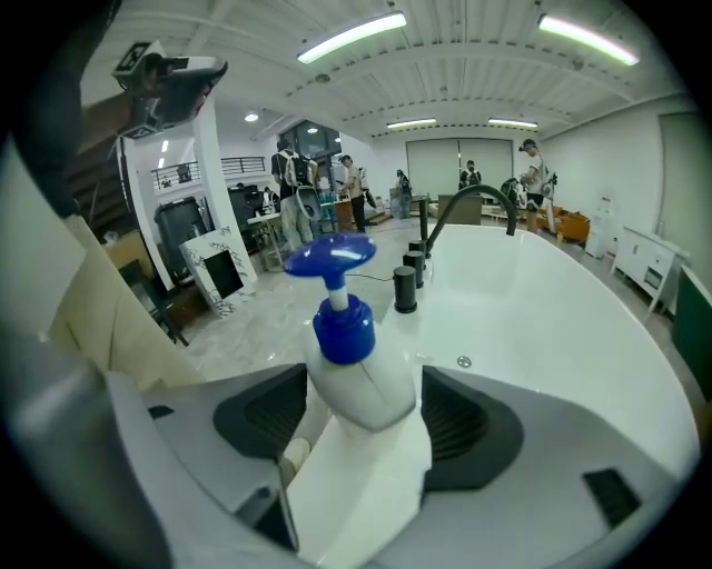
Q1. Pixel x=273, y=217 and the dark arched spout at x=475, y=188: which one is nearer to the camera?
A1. The dark arched spout at x=475, y=188.

